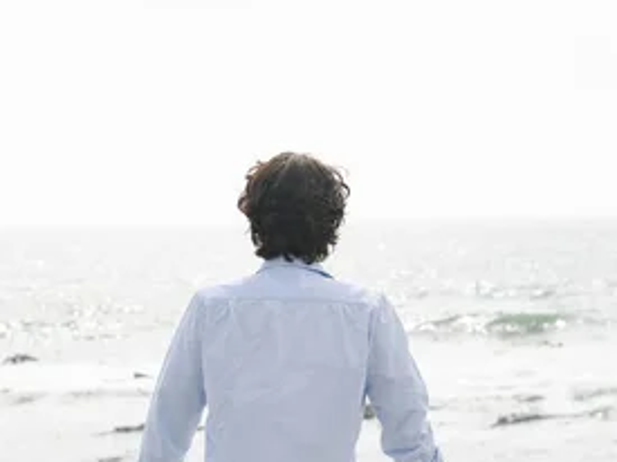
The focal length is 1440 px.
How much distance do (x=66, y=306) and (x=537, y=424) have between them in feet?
152

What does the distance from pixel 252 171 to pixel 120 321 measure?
60794 mm

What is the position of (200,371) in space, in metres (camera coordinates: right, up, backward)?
(-0.20, -0.26, -2.68)

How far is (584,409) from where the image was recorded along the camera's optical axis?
31.2m

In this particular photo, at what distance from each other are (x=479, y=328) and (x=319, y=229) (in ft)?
170

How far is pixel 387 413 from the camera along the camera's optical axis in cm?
270

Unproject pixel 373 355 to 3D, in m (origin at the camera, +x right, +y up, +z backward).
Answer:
(0.12, -0.23, -2.63)

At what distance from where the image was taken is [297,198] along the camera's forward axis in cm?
263

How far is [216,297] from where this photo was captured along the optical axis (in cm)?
260

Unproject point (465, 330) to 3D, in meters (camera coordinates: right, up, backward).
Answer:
(5.80, -3.69, -53.49)

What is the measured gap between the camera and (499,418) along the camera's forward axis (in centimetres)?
3028

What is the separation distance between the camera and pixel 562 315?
58.8m

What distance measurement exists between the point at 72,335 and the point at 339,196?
179ft

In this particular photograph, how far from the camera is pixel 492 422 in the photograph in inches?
1169

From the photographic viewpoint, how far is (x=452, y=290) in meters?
74.9

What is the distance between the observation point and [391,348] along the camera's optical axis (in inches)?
103
